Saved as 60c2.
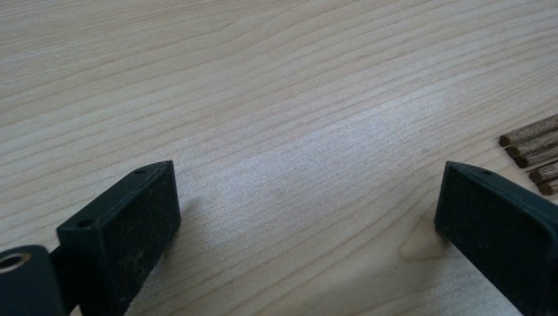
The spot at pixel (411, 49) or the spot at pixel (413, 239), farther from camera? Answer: spot at pixel (411, 49)
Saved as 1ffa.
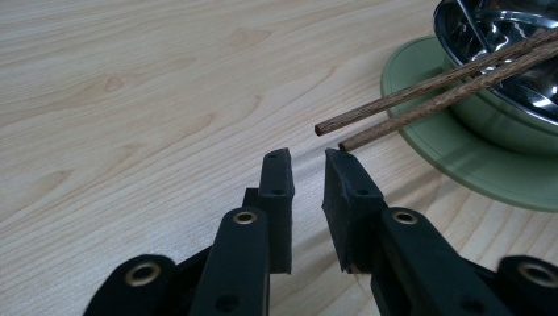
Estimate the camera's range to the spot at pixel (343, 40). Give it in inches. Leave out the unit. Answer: 11.1
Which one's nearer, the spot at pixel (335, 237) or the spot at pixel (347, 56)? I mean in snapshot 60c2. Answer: spot at pixel (335, 237)
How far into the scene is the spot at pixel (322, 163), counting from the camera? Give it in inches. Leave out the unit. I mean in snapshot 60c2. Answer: 5.4
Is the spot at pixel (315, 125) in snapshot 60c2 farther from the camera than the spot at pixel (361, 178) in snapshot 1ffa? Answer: Yes
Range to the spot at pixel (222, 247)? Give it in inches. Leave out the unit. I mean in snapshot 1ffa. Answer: 2.5
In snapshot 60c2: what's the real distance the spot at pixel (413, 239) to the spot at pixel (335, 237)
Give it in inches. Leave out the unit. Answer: 1.4
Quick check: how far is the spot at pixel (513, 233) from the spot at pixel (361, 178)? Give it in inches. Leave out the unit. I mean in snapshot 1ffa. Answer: 6.4
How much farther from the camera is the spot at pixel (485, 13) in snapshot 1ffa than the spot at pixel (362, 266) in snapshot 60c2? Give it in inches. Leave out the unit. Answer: 3.9
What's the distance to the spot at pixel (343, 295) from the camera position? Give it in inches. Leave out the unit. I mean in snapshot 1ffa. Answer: 6.2
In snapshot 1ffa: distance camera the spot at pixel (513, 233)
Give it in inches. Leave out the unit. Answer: 7.1
